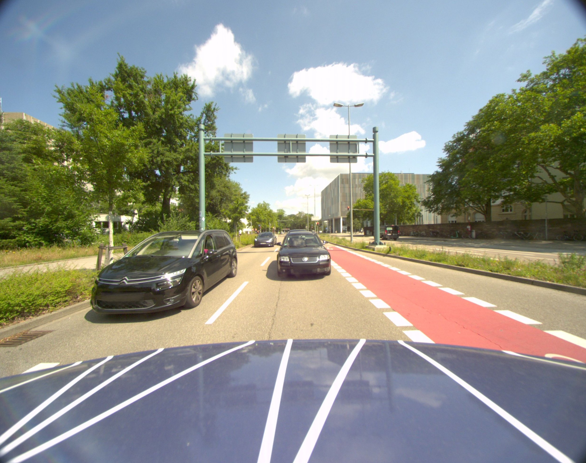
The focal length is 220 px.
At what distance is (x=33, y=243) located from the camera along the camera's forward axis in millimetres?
11732

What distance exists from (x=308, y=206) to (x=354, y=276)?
71422 mm

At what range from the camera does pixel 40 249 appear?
1207 cm

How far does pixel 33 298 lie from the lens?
3.99 metres

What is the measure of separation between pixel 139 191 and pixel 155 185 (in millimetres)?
17818

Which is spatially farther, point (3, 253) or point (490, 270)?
point (3, 253)

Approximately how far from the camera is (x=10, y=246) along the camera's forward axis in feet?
36.9

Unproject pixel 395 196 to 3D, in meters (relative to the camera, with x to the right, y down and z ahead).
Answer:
(22.85, -7.83, 48.72)

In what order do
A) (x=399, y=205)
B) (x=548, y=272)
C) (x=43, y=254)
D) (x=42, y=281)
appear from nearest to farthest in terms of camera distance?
1. (x=42, y=281)
2. (x=548, y=272)
3. (x=43, y=254)
4. (x=399, y=205)

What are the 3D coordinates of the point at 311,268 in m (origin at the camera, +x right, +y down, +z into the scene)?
(0.52, 1.07, 6.17)

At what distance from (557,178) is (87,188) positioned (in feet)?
150

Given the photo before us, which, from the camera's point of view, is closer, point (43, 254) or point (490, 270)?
point (490, 270)

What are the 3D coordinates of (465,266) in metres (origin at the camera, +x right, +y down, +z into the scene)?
(5.69, 1.17, 7.19)

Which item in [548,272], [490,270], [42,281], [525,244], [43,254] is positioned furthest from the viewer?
[525,244]

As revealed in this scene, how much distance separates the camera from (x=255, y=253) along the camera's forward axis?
1553cm

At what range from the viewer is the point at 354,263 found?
32.8ft

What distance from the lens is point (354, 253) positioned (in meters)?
13.5

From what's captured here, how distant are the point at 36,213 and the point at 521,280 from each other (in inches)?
849

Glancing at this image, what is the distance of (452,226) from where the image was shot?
108ft

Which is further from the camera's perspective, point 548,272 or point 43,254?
point 43,254

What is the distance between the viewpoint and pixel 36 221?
488 inches

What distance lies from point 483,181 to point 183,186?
111 ft

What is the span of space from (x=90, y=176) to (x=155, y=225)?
19.0 meters
